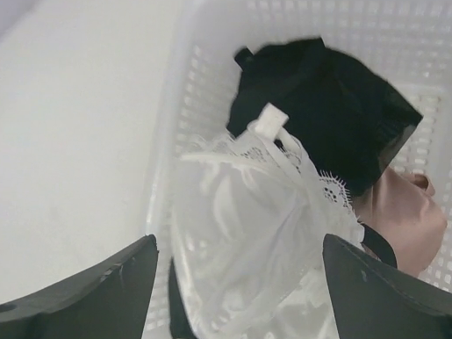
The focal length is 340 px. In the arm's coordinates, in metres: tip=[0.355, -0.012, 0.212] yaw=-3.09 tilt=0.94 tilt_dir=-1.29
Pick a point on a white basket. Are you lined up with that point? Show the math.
White basket: pixel (448, 48)
Where the gripper would land if lowered straight down: (275, 232)
Gap right in the picture ≈ 0.117 m
Gap up in the picture ≈ 0.134 m
Picture right, in the arm's axes = (cos(yaw), sin(yaw)) = (cos(-3.09), sin(-3.09)) = (-0.999, -0.052)
Picture up, in the arm's axes = (-sin(yaw), cos(yaw)) = (0.052, -0.999)
Move = gap right × picture right + gap up × picture up = 0.117 × (-0.999, -0.052) + 0.134 × (0.052, -0.999) = (-0.110, -0.140) m
New position = tip + move = (0.355, -0.012) + (-0.110, -0.140) = (0.245, -0.152) m
Distance to move = √((-0.110)² + (-0.140)²) = 0.178 m
Lined up (within 0.02 m)? 0.178 ≥ 0.02, so no
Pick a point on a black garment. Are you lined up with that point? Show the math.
Black garment: pixel (351, 120)
Where the gripper would land if lowered straight down: (275, 232)
Gap right in the picture ≈ 0.047 m
Gap up in the picture ≈ 0.082 m
Picture right, in the arm's axes = (cos(yaw), sin(yaw)) = (cos(-3.09), sin(-3.09)) = (-0.999, -0.052)
Picture up, in the arm's axes = (-sin(yaw), cos(yaw)) = (0.052, -0.999)
Move = gap right × picture right + gap up × picture up = 0.047 × (-0.999, -0.052) + 0.082 × (0.052, -0.999) = (-0.043, -0.084) m
New position = tip + move = (0.355, -0.012) + (-0.043, -0.084) = (0.312, -0.096) m
Distance to move = √((-0.043)² + (-0.084)²) = 0.094 m
Lined up (within 0.02 m)? 0.094 ≥ 0.02, so no
